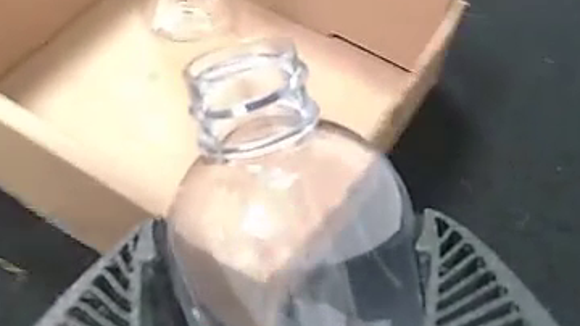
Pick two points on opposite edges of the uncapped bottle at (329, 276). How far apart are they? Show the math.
Real span ≈ 3.9 cm
Edge pixels: (178, 289), (416, 270)
Apparent span = √((416 − 178)² + (289 − 270)²) = 239 px
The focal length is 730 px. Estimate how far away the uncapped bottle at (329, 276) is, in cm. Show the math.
Depth = focal length × real span / apparent span = 730 × 3.9 / 239 = 11.9 cm
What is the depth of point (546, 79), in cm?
33.5
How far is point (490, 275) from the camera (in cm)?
10.9
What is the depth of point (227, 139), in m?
0.114
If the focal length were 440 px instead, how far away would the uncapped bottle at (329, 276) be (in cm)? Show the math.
Depth = focal length × real span / apparent span = 440 × 3.9 / 239 = 7.2 cm
